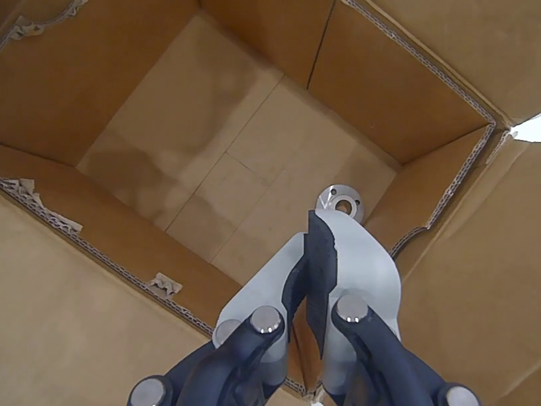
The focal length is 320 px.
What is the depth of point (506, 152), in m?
0.21
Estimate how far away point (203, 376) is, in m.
0.07
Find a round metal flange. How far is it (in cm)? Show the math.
Location: (340, 197)
Opposite edges: (322, 193), (363, 207)
Apparent size = √((363 - 322)² + (207 - 193)²) = 43 px
Physical size ≈ 5.0 cm
Distance from the camera = focal length · physical size / apparent size = 320 · 5.0 / 43 = 37.2 cm
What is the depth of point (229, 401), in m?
0.07
